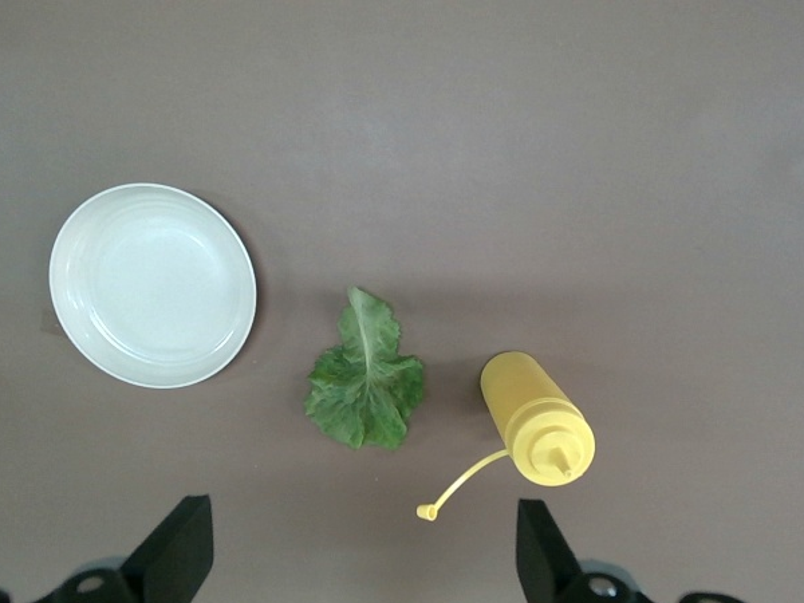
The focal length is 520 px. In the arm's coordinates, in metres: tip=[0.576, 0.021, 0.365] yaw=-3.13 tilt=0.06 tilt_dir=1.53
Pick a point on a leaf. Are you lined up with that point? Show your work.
Leaf: pixel (363, 398)
Where the gripper would land: (390, 318)
Offset right in the image ≈ -0.028 m
Offset up in the image ≈ -0.080 m
Image right, in the arm's axes = (cos(yaw), sin(yaw)) = (cos(-3.13), sin(-3.13)) = (-1.000, -0.012)
Image up, in the arm's axes = (-sin(yaw), cos(yaw)) = (0.012, -1.000)
Move = offset right × image right + offset up × image up = -0.028 × (-1.000, -0.012) + (-0.080) × (0.012, -1.000) = (0.027, 0.080) m
Target = tip + move = (0.576, 0.021) + (0.027, 0.080) = (0.603, 0.101) m
Length of the move = √(0.027² + 0.080²) = 0.084 m
Lined up (within 0.02 m)? 0.084 ≥ 0.02, so no
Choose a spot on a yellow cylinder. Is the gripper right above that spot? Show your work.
Yellow cylinder: pixel (548, 436)
Where the gripper would land: (390, 318)
Offset right in the image ≈ 0.116 m
Offset up in the image ≈ -0.058 m
Image right, in the arm's axes = (cos(yaw), sin(yaw)) = (cos(-3.13), sin(-3.13)) = (-1.000, -0.012)
Image up, in the arm's axes = (-sin(yaw), cos(yaw)) = (0.012, -1.000)
Move = offset right × image right + offset up × image up = 0.116 × (-1.000, -0.012) + (-0.058) × (0.012, -1.000) = (-0.117, 0.057) m
Target = tip + move = (0.576, 0.021) + (-0.117, 0.057) = (0.459, 0.078) m
Length of the move = √((-0.117)² + 0.057²) = 0.130 m
Lined up (within 0.02 m)? 0.130 ≥ 0.02, so no
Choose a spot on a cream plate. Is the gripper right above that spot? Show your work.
Cream plate: pixel (152, 275)
Where the gripper would land: (390, 318)
Offset right in the image ≈ -0.236 m
Offset up in the image ≈ 0.047 m
Image right, in the arm's axes = (cos(yaw), sin(yaw)) = (cos(-3.13), sin(-3.13)) = (-1.000, -0.012)
Image up, in the arm's axes = (-sin(yaw), cos(yaw)) = (0.012, -1.000)
Move = offset right × image right + offset up × image up = -0.236 × (-1.000, -0.012) + 0.047 × (0.012, -1.000) = (0.237, -0.044) m
Target = tip + move = (0.576, 0.021) + (0.237, -0.044) = (0.813, -0.023) m
Length of the move = √(0.237² + (-0.044)²) = 0.241 m
Lined up (within 0.02 m)? 0.241 ≥ 0.02, so no
